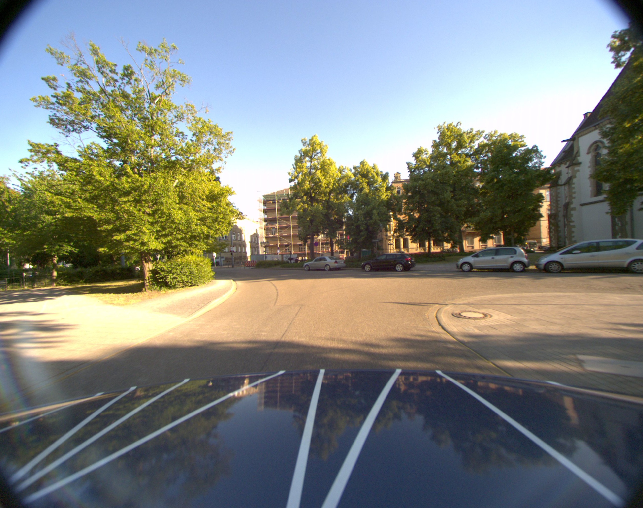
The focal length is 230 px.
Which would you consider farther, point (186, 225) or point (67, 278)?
point (67, 278)

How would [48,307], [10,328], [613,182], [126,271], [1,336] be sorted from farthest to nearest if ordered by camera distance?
[126,271] > [613,182] > [48,307] > [10,328] > [1,336]

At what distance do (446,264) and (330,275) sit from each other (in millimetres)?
10802

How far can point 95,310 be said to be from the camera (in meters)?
8.39

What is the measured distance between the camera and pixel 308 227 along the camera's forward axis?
3152cm

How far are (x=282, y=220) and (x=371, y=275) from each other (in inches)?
1526

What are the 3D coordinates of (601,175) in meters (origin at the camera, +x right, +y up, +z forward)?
(17.64, 5.12, 14.27)

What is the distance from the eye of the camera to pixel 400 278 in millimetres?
13000

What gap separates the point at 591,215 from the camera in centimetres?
2235

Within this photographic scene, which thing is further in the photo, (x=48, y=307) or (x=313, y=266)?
(x=313, y=266)

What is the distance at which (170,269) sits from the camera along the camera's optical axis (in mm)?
11051

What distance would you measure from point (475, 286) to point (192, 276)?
1356 centimetres

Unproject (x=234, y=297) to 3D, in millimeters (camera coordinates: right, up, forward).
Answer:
(-3953, -1829, 10053)

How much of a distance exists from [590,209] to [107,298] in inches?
1547

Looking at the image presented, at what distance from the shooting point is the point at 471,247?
49.5 metres

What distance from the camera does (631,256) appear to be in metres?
9.93

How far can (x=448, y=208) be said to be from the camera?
938 inches

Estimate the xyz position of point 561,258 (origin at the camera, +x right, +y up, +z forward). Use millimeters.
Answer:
(11852, -109, 11234)

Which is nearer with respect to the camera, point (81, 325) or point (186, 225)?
point (81, 325)

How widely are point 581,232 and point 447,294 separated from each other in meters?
26.7

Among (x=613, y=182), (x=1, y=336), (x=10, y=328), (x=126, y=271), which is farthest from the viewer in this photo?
(x=126, y=271)

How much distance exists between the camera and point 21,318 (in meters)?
7.55

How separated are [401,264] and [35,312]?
18.3 metres
